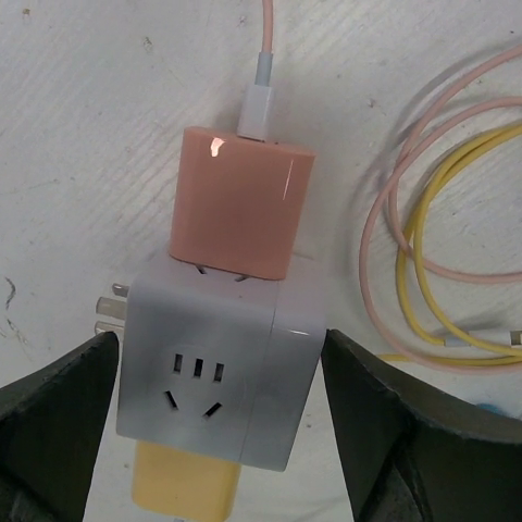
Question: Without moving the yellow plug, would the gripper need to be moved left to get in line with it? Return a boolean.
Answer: true

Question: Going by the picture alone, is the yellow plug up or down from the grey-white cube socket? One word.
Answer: down

